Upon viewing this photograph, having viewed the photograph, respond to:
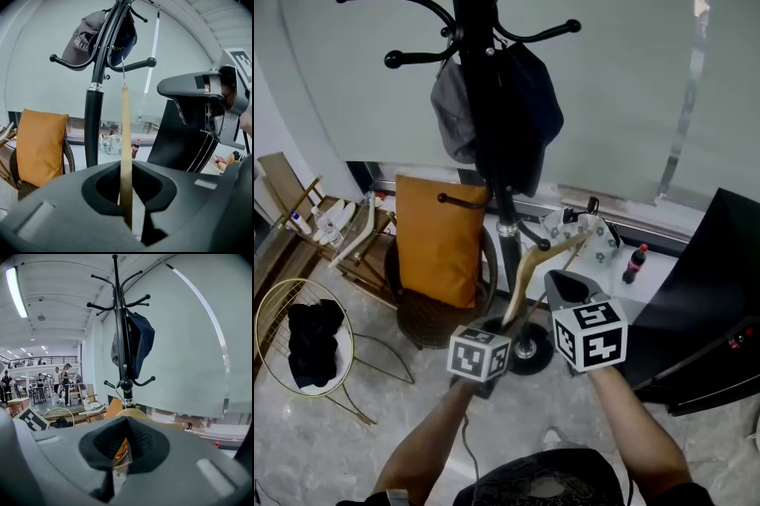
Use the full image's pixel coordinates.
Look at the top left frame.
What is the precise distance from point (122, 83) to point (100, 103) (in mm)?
500

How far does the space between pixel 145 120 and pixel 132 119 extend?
0.156m

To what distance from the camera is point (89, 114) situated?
194mm

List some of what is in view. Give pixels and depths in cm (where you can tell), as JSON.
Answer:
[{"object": "coat stand", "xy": [98, 74], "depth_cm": 16.5}, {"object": "hanger", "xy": [125, 142]}]

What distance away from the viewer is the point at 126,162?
0.089 meters

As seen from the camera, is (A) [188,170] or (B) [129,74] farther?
(B) [129,74]

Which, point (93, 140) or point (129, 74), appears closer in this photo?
point (93, 140)

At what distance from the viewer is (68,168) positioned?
0.490m

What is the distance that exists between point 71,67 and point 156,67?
0.795m

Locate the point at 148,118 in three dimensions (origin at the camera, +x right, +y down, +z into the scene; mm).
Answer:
(244, -83, 787)

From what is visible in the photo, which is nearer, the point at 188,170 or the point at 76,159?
the point at 188,170

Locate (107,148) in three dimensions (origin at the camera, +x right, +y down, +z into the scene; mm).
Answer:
(-190, 230, 715)

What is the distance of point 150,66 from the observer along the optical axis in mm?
125

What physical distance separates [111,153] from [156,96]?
2.529 feet

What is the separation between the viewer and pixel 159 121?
0.852 meters

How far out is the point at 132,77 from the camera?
0.596 meters

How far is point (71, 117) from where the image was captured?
564mm

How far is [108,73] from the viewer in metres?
0.532
